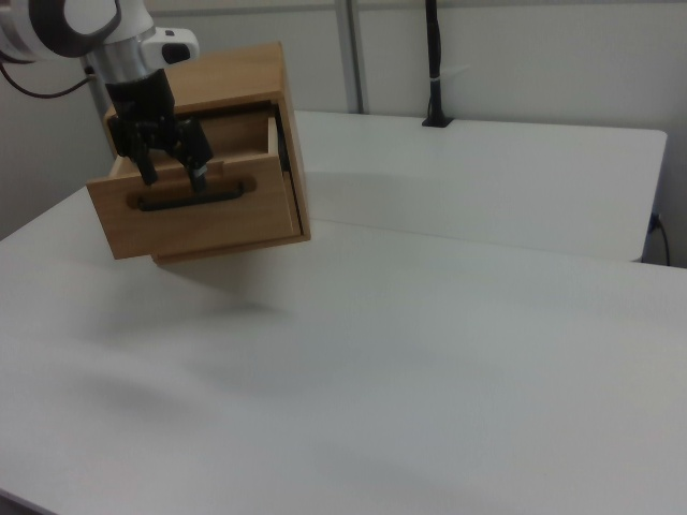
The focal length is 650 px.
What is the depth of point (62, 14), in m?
0.655
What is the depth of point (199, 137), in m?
0.839
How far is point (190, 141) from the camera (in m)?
0.827
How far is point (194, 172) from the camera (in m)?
0.868
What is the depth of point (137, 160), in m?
0.905
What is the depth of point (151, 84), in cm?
80.1
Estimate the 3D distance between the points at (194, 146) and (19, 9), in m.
0.251
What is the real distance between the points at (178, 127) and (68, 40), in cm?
18.6
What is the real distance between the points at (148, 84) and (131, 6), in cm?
9.0
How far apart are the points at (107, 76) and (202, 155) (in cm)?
14.7
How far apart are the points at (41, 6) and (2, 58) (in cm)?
10.7
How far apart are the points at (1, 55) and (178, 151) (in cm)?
22.8
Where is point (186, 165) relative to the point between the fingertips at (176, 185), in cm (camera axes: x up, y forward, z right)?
1.9, -5.6, 2.7
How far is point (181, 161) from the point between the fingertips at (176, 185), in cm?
6.6
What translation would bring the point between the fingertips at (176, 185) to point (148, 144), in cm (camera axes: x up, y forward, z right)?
5.0, -4.5, -2.6
